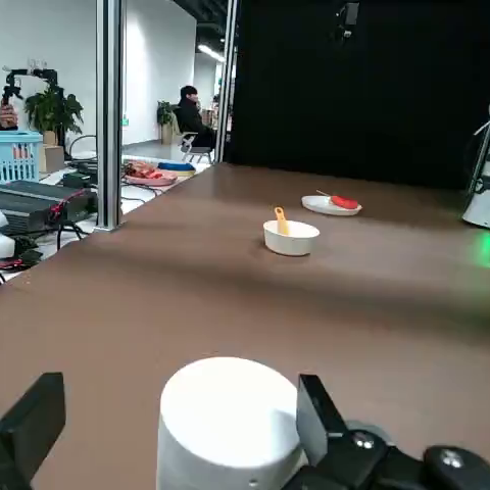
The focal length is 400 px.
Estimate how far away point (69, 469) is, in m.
0.32
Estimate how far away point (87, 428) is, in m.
0.36
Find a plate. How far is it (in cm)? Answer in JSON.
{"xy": [321, 204], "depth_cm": 120.7}
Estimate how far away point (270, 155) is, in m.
1.91
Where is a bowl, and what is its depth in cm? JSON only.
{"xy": [296, 244], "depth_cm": 81.1}
